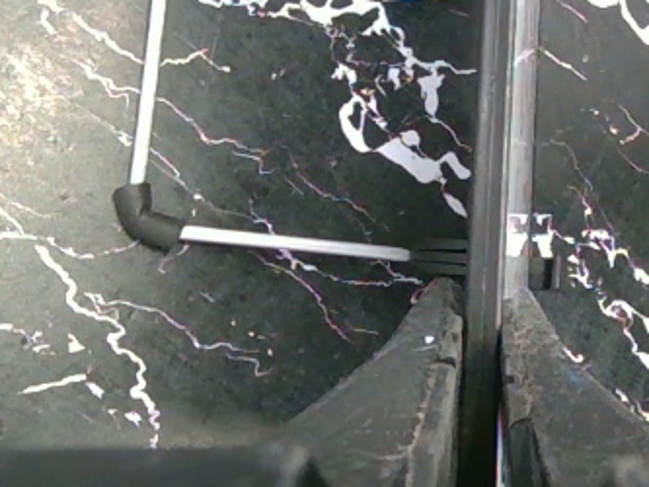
In camera coordinates, point [139, 86] has a depth of 29.7 cm.
Of point [581, 232] and point [236, 80], the more remote from the camera is point [581, 232].
Given point [338, 102] and point [10, 207], the farther one from the lens is point [338, 102].
Point [230, 269] lies at roughly 30.3 cm from the camera.
Measured from the camera, point [117, 45] is 29.6 cm away.
The direct distance between point [139, 86] and point [230, 269] works out to 6.9 cm.
In the real scene, point [338, 102] and point [10, 207] are separated by 11.8 cm, point to point.
